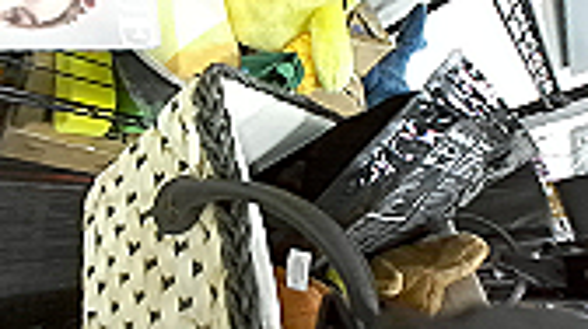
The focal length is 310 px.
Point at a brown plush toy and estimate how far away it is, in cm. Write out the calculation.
Position in the image: (421, 267)
Opposite edges: (427, 243), (440, 298)
Apparent span = √((440 − 427)² + (298 − 243)²) = 57 px
Physical span ≈ 5.2 cm
Distance = focal length × physical span / apparent span = 310 × 5.2 / 57 = 28.3 cm
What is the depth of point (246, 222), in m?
0.145
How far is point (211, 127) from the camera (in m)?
0.169
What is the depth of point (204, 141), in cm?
16.5
